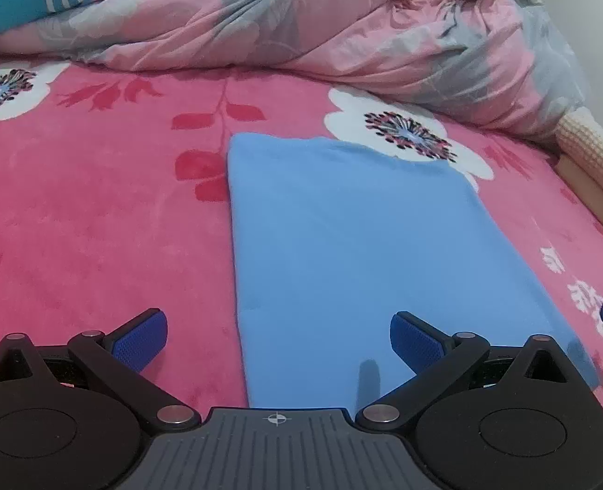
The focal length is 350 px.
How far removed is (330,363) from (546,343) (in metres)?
0.106

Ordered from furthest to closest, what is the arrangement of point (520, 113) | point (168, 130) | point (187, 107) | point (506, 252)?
1. point (520, 113)
2. point (187, 107)
3. point (168, 130)
4. point (506, 252)

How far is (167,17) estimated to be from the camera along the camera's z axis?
14.72 inches

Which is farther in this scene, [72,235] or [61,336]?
[72,235]

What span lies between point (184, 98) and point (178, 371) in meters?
0.330

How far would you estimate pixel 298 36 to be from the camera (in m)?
0.437

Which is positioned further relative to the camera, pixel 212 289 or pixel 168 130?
pixel 168 130

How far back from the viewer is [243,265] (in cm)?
19.7

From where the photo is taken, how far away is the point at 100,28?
0.358 metres

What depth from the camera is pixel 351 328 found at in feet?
0.597

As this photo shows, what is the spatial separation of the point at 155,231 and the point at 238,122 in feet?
0.639

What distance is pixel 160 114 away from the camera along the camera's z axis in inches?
12.90

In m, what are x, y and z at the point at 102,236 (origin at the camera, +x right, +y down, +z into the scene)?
(-0.125, -0.005, 0.193)

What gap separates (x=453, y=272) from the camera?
23.0 centimetres

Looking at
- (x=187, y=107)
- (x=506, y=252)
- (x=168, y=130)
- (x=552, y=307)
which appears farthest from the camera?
(x=187, y=107)

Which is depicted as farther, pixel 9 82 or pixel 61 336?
pixel 9 82

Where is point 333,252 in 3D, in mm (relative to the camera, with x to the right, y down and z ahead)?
(20, 5, 219)

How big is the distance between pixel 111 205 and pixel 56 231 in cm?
4.5

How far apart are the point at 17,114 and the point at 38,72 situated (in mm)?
141

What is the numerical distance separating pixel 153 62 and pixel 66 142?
200mm

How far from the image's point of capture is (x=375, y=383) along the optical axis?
0.528 feet

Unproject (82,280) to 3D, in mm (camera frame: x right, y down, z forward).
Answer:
(-122, 21, 166)

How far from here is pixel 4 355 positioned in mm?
65
